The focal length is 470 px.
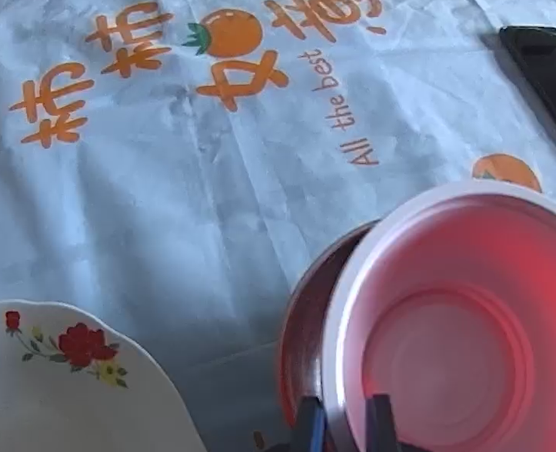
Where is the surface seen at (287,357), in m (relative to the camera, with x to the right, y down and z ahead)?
(0.003, 0.049, 0.170)

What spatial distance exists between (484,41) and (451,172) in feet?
0.484

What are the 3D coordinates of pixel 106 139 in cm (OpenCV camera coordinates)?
(-10.7, -5.6, 27.7)

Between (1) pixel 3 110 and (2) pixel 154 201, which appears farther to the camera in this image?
(1) pixel 3 110

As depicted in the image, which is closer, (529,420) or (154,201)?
(529,420)

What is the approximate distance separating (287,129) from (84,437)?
204 millimetres

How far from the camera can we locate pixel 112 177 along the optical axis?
0.870ft

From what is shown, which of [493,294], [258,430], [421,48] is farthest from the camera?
[421,48]

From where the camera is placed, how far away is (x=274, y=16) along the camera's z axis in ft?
1.089

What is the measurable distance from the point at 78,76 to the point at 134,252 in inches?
5.90

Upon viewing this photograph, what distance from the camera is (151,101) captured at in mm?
291

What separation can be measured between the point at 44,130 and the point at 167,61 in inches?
3.73

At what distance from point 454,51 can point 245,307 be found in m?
0.250

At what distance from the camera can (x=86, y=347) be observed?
184 mm

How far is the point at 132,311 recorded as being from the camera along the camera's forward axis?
230 mm

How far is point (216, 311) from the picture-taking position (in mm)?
232

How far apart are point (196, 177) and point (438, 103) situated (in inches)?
6.61

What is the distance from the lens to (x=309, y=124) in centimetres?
28.7

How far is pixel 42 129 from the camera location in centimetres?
28.0

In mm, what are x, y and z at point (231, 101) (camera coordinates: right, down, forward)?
(-31, -80, 293)

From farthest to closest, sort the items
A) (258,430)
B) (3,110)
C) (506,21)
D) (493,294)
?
(506,21), (3,110), (258,430), (493,294)

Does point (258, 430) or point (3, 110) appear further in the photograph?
point (3, 110)

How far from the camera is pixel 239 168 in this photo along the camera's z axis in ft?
0.886
